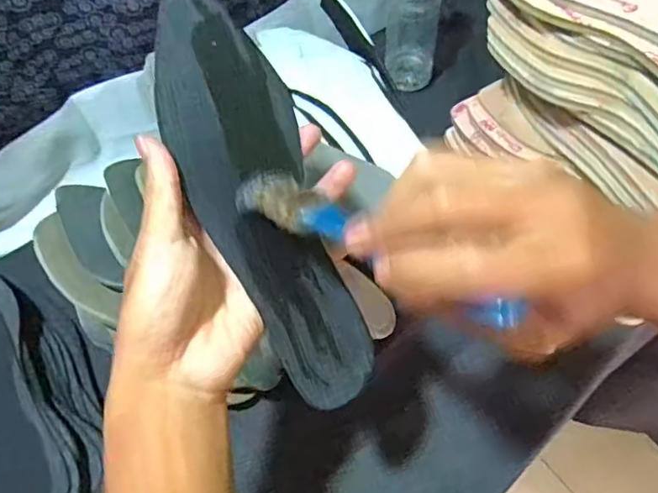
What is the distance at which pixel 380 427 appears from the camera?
480 mm

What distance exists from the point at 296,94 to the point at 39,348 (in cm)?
33.4

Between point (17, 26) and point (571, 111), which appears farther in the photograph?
point (17, 26)

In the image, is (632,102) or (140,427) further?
(632,102)

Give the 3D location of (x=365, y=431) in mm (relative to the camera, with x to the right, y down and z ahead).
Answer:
(31, 151, 481)

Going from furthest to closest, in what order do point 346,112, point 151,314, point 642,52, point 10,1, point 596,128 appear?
point 10,1 > point 346,112 > point 596,128 > point 642,52 > point 151,314

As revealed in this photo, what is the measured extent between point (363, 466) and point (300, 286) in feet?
0.725

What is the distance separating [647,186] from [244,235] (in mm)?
307

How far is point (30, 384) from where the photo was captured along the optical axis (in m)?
0.469

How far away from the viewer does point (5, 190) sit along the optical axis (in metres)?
0.736

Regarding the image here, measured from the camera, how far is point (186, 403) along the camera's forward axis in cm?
27.5

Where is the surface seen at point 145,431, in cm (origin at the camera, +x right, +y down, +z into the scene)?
(-8.3, 8.4, 27.0)

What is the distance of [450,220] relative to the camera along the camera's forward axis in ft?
0.654

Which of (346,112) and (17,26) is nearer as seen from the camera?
(346,112)

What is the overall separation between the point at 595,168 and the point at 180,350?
0.359 meters

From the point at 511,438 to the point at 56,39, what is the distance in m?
0.652

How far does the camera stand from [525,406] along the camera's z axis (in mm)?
471

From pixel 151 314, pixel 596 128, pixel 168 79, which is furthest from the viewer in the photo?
pixel 596 128

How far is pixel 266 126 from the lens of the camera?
0.317m

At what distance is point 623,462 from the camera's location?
117.7 cm

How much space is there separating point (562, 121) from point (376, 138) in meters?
0.168

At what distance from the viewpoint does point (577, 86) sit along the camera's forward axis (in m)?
0.425

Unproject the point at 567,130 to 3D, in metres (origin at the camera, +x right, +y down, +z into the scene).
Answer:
(0.199, -0.097, 0.465)
